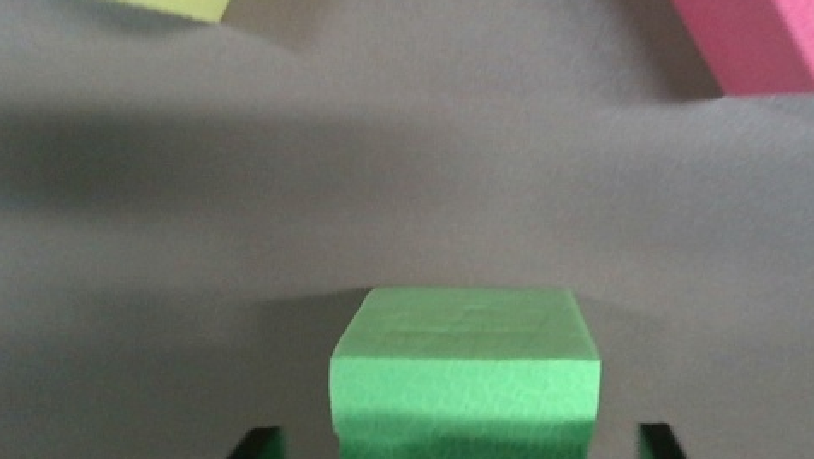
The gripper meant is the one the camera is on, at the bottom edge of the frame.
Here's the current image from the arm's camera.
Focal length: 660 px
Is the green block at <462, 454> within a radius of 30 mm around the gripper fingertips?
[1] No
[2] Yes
2
